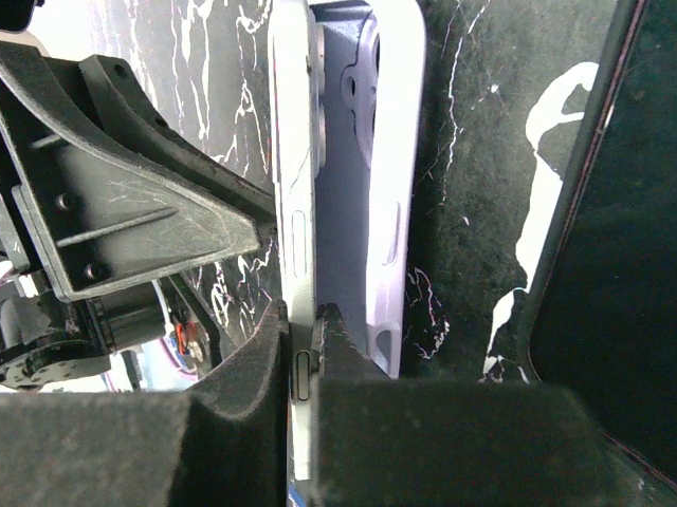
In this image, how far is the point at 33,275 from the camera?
0.592ft

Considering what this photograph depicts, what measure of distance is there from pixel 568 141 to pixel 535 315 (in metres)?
0.037

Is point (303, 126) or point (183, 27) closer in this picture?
point (303, 126)

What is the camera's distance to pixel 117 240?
7.22 inches

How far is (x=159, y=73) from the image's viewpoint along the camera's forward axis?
0.295m

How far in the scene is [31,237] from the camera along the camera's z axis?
0.181 m

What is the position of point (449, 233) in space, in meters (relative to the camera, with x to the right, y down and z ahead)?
(0.031, -0.005, 0.128)

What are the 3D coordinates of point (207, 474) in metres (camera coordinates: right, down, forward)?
(-0.013, 0.021, 0.044)

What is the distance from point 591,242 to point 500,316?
1.57 inches

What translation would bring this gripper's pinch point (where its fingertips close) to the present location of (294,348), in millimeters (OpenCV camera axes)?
(-1, 5, -31)

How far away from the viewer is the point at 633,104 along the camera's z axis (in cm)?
7.4

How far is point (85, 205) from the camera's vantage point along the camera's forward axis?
0.181 m

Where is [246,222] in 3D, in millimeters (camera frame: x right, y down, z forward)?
(-35, -12, 173)

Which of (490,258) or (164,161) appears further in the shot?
(164,161)

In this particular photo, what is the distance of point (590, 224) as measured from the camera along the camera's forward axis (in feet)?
0.281

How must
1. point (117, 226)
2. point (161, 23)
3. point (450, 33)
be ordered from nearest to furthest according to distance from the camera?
1. point (450, 33)
2. point (117, 226)
3. point (161, 23)

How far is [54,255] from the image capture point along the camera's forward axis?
0.176m

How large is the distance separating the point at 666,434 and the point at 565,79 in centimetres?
7.0

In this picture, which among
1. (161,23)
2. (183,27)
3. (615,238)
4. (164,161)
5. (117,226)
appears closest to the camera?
(615,238)

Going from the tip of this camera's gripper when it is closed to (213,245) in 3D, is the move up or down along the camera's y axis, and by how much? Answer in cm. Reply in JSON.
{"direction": "up", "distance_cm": 2.2}

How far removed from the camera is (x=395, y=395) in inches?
1.34

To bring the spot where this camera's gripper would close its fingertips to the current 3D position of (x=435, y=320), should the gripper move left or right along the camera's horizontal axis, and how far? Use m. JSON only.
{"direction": "right", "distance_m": 0.040}

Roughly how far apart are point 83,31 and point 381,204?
0.478 m

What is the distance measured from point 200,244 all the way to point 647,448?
0.496 feet

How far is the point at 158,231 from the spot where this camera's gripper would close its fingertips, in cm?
7.4

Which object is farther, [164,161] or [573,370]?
[164,161]

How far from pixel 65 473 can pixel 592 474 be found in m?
0.035
